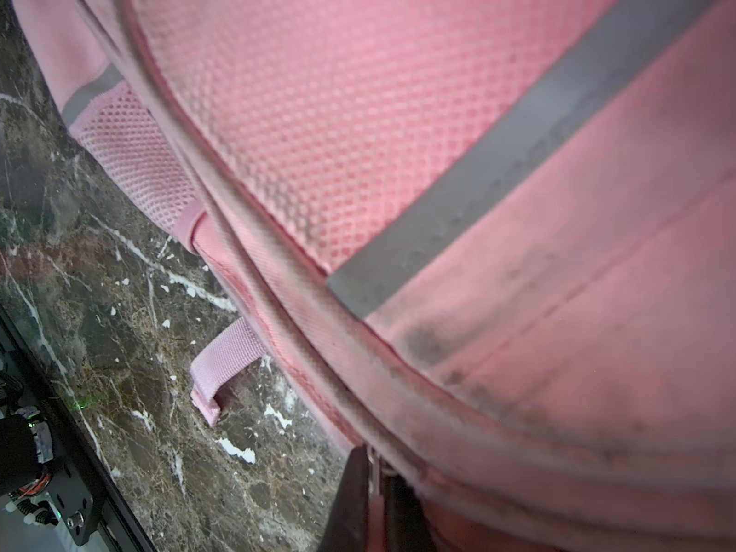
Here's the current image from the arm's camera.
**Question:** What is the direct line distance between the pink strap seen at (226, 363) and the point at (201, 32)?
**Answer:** 16.0 cm

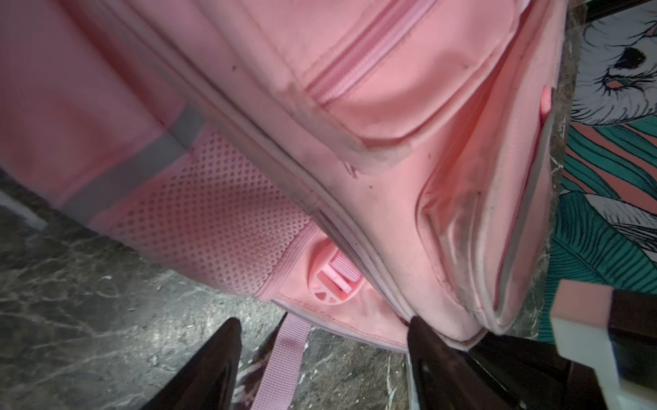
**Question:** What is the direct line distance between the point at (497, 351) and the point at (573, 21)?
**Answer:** 58.2 cm

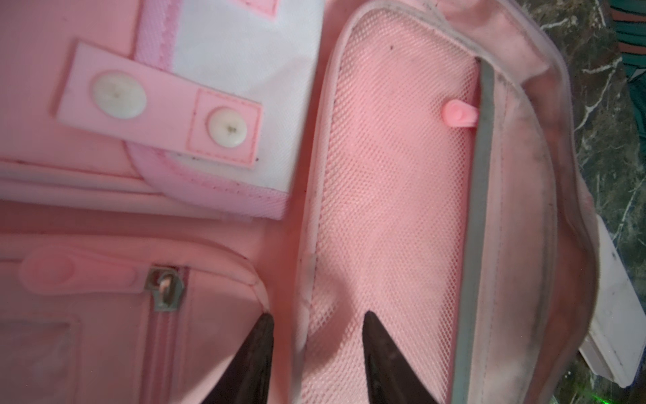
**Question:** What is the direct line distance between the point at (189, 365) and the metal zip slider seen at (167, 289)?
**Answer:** 2.7 cm

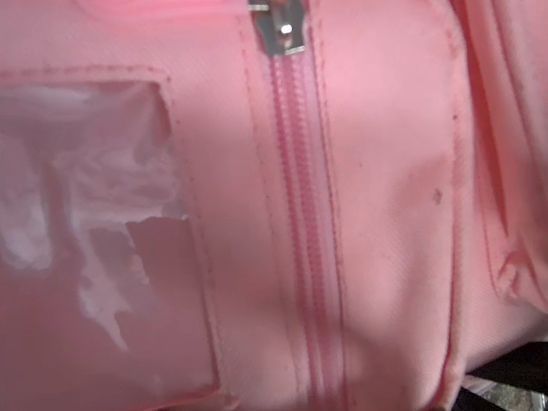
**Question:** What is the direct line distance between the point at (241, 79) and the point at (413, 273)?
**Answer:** 6.5 cm

